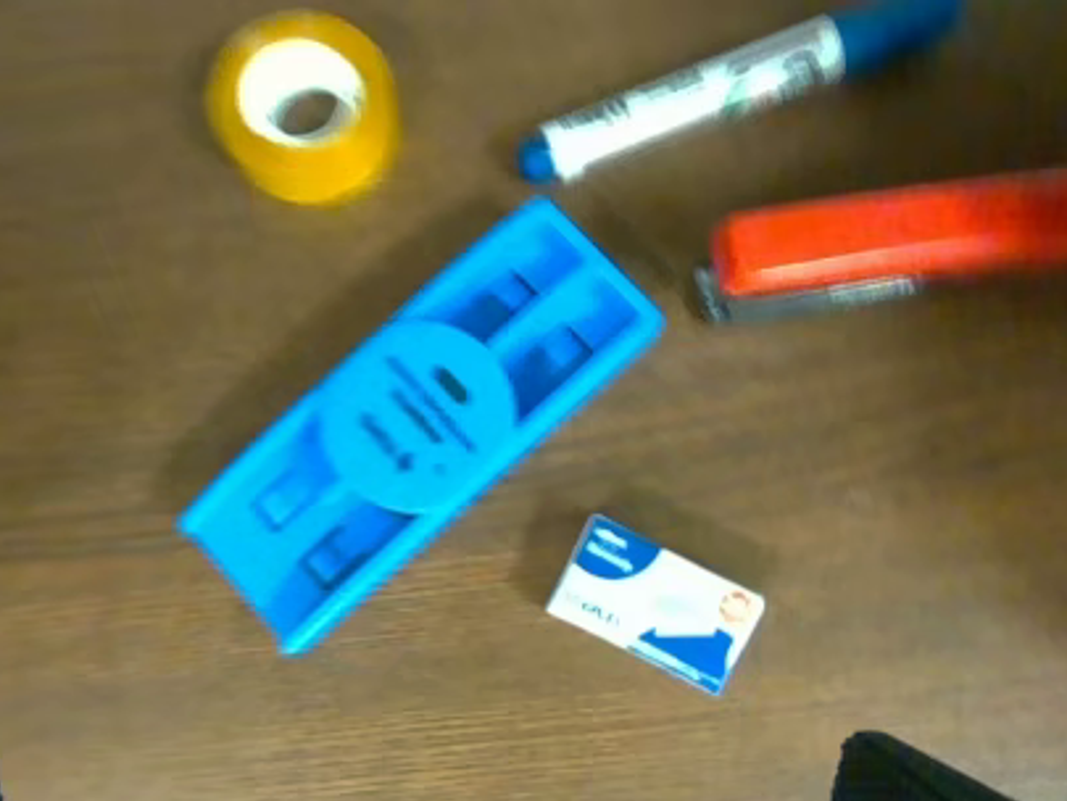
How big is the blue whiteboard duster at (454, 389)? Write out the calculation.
True span ≈ 14.2 cm
Edge pixels: (235, 586), (604, 256)
Span in the image = sqrt((604 - 235)^2 + (586 - 256)^2) = 495 px
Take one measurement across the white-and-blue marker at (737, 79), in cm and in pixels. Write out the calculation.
True span ≈ 1.8 cm
Edge pixels: (728, 52), (749, 112)
Span in the image = sqrt((749 - 728)^2 + (112 - 52)^2) = 64 px
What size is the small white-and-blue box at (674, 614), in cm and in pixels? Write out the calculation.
True span ≈ 5.2 cm
Edge pixels: (570, 562), (745, 649)
Span in the image = sqrt((745 - 570)^2 + (649 - 562)^2) = 195 px
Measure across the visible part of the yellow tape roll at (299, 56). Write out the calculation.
True span ≈ 5.5 cm
Edge pixels: (227, 147), (388, 67)
Span in the image = sqrt((388 - 227)^2 + (147 - 67)^2) = 180 px
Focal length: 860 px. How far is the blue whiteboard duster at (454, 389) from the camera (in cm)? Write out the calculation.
Depth = focal length * true span / span in the image = 860 * 14.2 / 495 = 24.7 cm
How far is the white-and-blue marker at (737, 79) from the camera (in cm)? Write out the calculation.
Depth = focal length * true span / span in the image = 860 * 1.8 / 64 = 24.2 cm
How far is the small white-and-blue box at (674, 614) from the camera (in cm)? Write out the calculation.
Depth = focal length * true span / span in the image = 860 * 5.2 / 195 = 22.9 cm
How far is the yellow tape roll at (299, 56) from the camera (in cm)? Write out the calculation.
Depth = focal length * true span / span in the image = 860 * 5.5 / 180 = 26.3 cm
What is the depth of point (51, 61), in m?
0.288
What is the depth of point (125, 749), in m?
0.257
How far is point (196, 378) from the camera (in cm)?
27.0
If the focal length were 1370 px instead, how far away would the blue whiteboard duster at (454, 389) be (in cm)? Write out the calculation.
Depth = focal length * true span / span in the image = 1370 * 14.2 / 495 = 39.3 cm
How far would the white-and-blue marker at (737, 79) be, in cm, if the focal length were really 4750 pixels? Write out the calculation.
Depth = focal length * true span / span in the image = 4750 * 1.8 / 64 = 133.6 cm
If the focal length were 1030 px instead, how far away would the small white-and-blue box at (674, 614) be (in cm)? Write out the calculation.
Depth = focal length * true span / span in the image = 1030 * 5.2 / 195 = 27.5 cm
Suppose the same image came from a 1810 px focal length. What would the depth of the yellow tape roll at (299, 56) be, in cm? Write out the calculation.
Depth = focal length * true span / span in the image = 1810 * 5.5 / 180 = 55.3 cm
